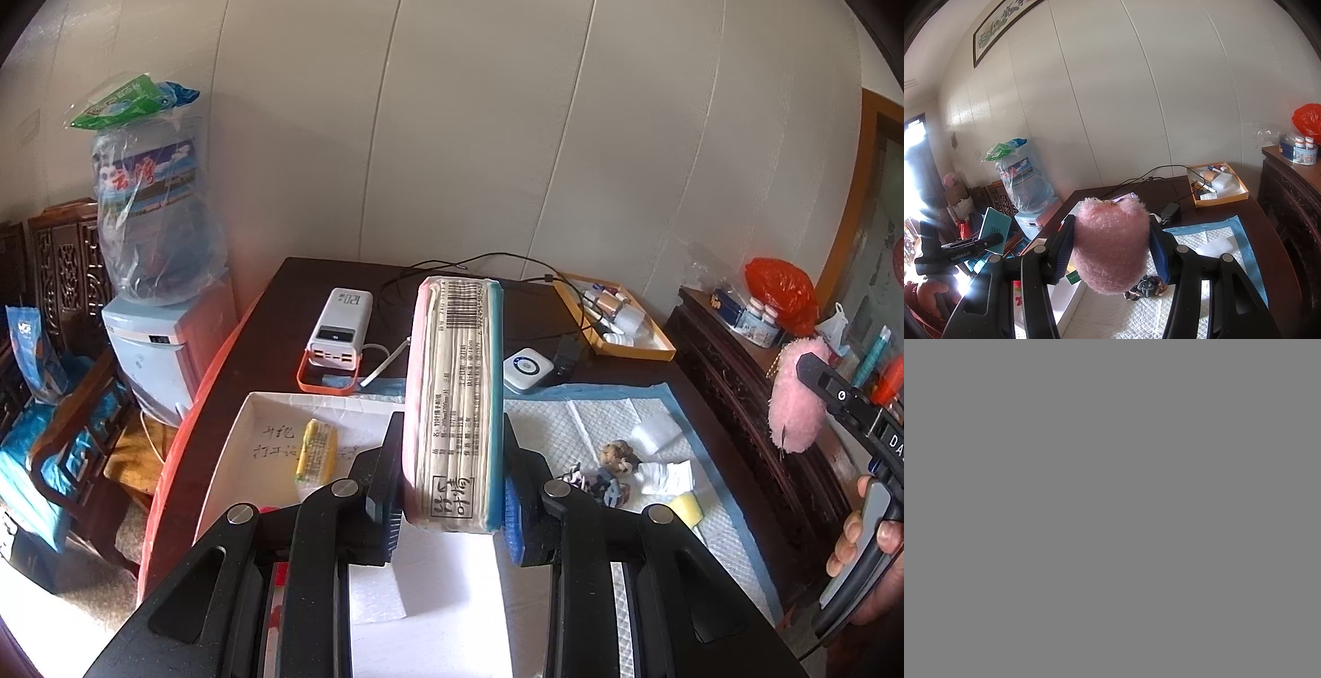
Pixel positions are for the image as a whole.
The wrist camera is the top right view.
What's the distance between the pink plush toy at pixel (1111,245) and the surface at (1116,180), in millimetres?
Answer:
783mm.
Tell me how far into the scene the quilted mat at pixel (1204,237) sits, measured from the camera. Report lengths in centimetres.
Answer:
36.1cm.
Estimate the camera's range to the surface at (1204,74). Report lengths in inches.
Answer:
20.3in.
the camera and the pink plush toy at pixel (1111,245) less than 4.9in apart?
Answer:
Yes.
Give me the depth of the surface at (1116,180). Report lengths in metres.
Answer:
0.879m.
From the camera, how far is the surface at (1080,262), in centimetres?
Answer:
10.5cm.
